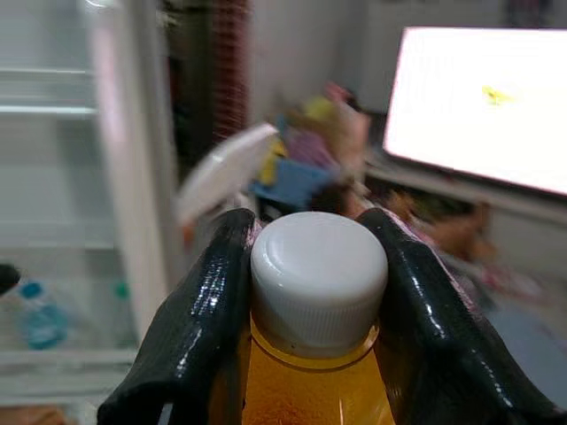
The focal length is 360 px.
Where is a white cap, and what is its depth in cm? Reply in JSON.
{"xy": [320, 265], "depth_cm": 7.0}
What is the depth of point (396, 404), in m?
0.072
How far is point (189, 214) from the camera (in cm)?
64.3
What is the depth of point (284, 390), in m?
0.081
